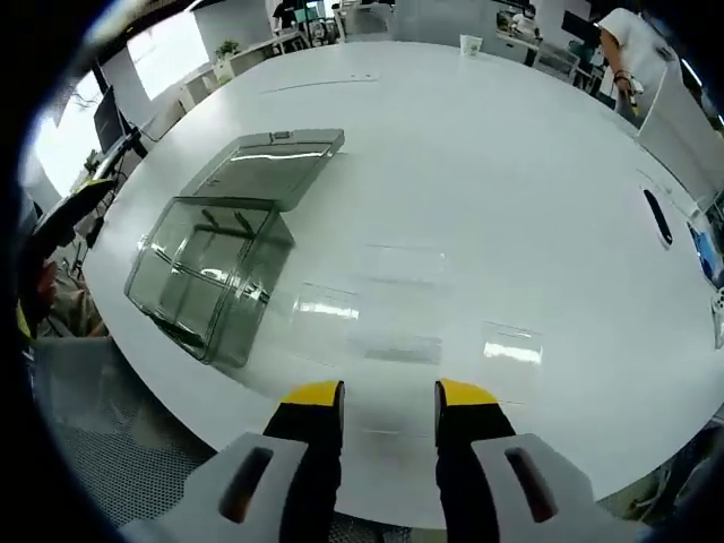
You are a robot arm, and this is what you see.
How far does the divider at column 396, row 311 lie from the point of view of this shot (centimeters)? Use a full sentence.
The distance from the camera to the divider at column 396, row 311 is 16 centimetres.
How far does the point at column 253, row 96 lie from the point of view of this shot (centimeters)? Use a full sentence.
The distance from the camera to the point at column 253, row 96 is 39 centimetres.
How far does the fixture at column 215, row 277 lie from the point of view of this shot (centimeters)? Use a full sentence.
The distance from the camera to the fixture at column 215, row 277 is 18 centimetres.
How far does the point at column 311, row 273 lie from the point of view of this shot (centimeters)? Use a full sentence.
The distance from the camera to the point at column 311, row 273 is 18 centimetres.
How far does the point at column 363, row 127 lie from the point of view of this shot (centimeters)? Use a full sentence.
The distance from the camera to the point at column 363, row 127 is 26 centimetres.
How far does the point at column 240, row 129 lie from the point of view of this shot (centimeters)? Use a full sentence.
The distance from the camera to the point at column 240, row 129 is 31 centimetres.
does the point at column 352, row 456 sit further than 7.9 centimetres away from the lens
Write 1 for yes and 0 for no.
1
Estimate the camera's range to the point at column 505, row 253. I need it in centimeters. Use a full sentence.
From the viewpoint of this photo, the point at column 505, row 253 is 17 centimetres away.
